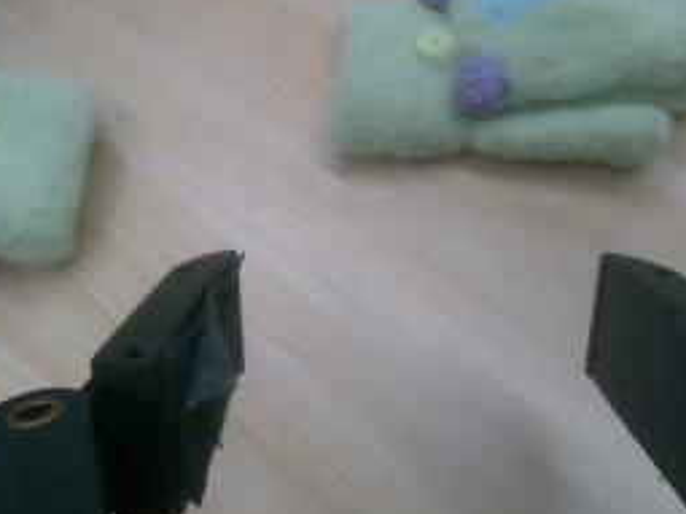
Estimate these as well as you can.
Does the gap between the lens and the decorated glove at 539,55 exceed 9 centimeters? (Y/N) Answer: Y
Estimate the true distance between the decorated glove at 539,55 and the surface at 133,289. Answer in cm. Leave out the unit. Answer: 12
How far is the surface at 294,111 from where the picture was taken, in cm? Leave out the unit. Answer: 18
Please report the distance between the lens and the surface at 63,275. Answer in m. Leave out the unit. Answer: 0.16
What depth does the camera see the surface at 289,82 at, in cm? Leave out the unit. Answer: 19
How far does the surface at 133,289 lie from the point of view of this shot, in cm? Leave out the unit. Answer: 16
